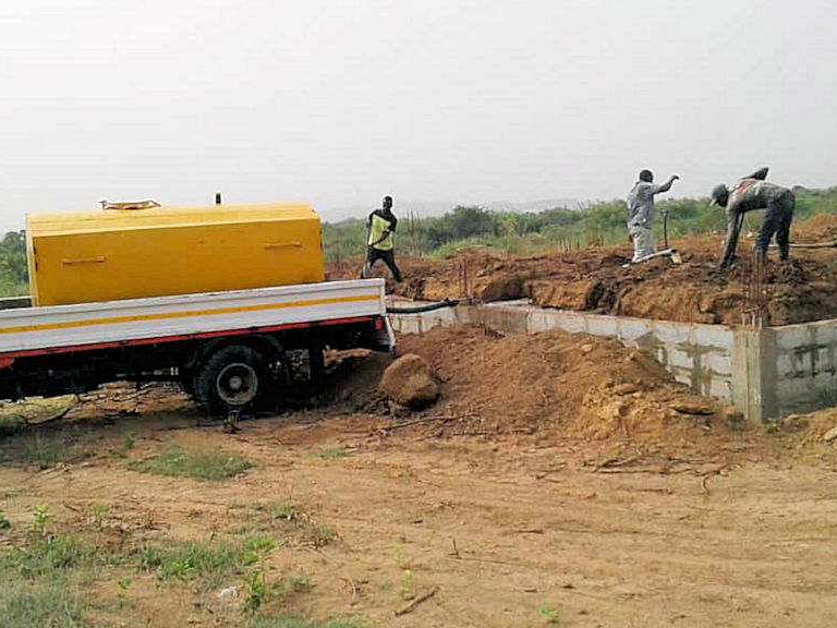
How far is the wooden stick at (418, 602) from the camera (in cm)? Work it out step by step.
Edge pixels: (396, 615), (438, 587)
Actual size ≈ 27.1 cm
Apparent size = √((438 − 396)² + (615 − 587)²) = 50 px
Focal length ≈ 890 px
Distance = focal length × actual size ÷ apparent size = 890 × 27.1 ÷ 50 = 482.4 cm
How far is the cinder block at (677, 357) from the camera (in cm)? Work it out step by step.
Edge pixels: (659, 356), (695, 357)
Actual size ≈ 35.9 cm
Apparent size = √((695 − 659)² + (357 − 356)²) = 36 px
Distance = focal length × actual size ÷ apparent size = 890 × 35.9 ÷ 36 = 887.5 cm
